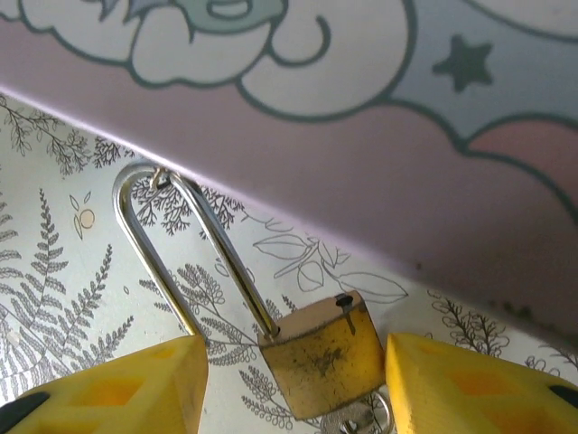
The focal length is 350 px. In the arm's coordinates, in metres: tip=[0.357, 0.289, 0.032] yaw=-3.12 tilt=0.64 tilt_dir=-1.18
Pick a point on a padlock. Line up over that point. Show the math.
Padlock: at (321, 357)
Where the gripper would land: (296, 351)
Offset right in the picture ≈ 0.007 m
Offset up in the picture ≈ -0.001 m
Picture right, in the arm's axes = (cos(yaw), sin(yaw)) = (cos(-3.12), sin(-3.12)) = (-1.000, -0.022)
Picture up, in the arm's axes = (-sin(yaw), cos(yaw)) = (0.022, -1.000)
Move = offset right · picture right + offset up · picture up = 0.007 · (-1.000, -0.022) + (-0.001) · (0.022, -1.000) = (-0.007, 0.001) m
New position = tip + move = (0.357, 0.289) + (-0.007, 0.001) = (0.350, 0.290) m
Length of the move = √((-0.007)² + 0.001²) = 0.007 m
Lined up to begin with (within 0.02 m)? 0.007 < 0.02, so yes
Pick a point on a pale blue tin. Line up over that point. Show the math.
Pale blue tin: at (361, 163)
Where the gripper would land: (296, 351)
Offset right in the picture ≈ 0.023 m
Offset up in the picture ≈ 0.033 m
Picture right, in the arm's axes = (cos(yaw), sin(yaw)) = (cos(-3.12), sin(-3.12)) = (-1.000, -0.022)
Picture up, in the arm's axes = (-sin(yaw), cos(yaw)) = (0.022, -1.000)
Move = offset right · picture right + offset up · picture up = 0.023 · (-1.000, -0.022) + 0.033 · (0.022, -1.000) = (-0.022, -0.034) m
New position = tip + move = (0.357, 0.289) + (-0.022, -0.034) = (0.335, 0.255) m
Length of the move = √((-0.022)² + (-0.034)²) = 0.040 m
Lined up to begin with (within 0.02 m)? 0.040 ≥ 0.02, so no
